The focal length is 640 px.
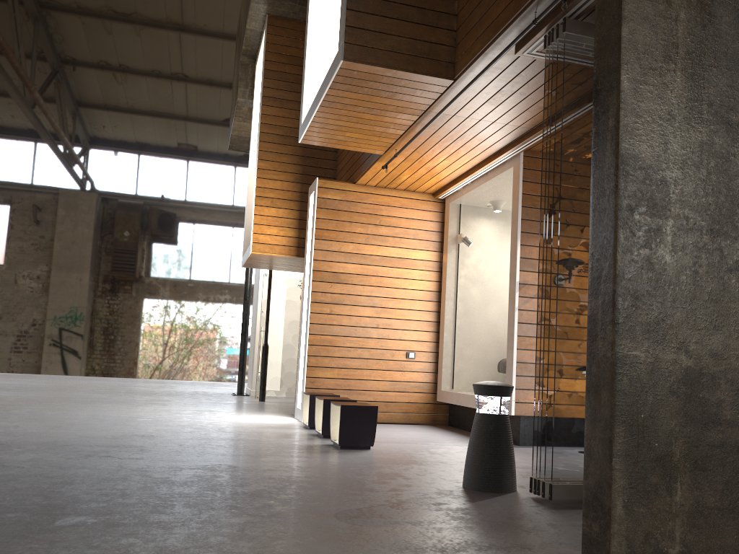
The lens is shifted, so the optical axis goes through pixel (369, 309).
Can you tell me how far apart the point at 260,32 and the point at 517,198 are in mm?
5545

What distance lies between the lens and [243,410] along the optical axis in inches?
360

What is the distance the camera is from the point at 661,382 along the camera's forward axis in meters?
2.05

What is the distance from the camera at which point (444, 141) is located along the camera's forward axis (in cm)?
653

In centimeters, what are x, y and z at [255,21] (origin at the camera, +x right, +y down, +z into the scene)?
(-170, -429, 953)

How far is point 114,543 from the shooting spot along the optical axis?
2.56 m

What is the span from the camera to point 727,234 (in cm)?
216

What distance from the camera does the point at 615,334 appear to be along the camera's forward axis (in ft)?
6.63

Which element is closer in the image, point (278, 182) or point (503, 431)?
point (503, 431)

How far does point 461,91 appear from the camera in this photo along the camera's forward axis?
16.9 feet

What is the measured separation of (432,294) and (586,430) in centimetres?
635

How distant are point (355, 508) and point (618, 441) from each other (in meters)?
1.75

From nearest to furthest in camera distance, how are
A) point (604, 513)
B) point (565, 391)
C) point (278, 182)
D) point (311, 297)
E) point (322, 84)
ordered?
point (604, 513) → point (565, 391) → point (322, 84) → point (311, 297) → point (278, 182)

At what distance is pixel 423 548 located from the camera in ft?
8.92

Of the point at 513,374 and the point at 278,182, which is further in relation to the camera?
the point at 278,182

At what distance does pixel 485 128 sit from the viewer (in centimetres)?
613

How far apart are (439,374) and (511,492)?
4269 millimetres

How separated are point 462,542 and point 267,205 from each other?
7.02 metres

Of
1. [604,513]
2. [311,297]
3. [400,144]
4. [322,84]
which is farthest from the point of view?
[311,297]

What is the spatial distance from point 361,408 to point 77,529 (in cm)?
315

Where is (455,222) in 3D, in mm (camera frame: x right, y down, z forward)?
(1135, -1137, 8410)

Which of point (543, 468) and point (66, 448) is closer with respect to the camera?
point (543, 468)

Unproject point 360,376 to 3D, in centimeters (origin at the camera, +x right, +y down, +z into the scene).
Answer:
(-11, 85, 811)
